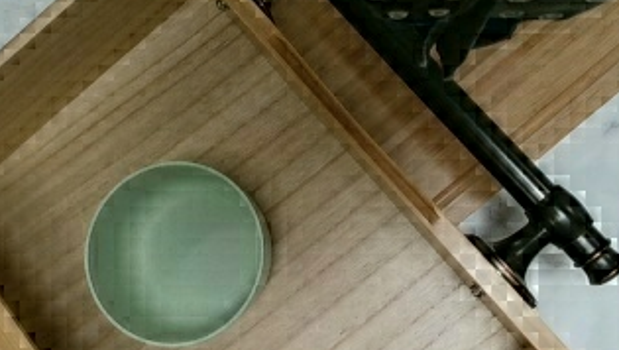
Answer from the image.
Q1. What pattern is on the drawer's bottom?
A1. It has streaky, darker grain lines running across it.

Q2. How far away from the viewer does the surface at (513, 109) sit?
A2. 42.0 cm

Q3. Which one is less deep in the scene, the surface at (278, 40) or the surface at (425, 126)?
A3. the surface at (278, 40)

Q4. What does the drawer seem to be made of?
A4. The drawer seems to be made of wood.

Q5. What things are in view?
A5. Green bowl, open drawer, black handle, part of a gripper

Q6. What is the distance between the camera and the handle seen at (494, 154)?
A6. 34.6 cm

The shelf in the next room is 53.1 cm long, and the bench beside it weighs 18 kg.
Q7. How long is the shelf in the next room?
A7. 53.1 cm

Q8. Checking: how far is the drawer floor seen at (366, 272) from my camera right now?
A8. 40.3 cm

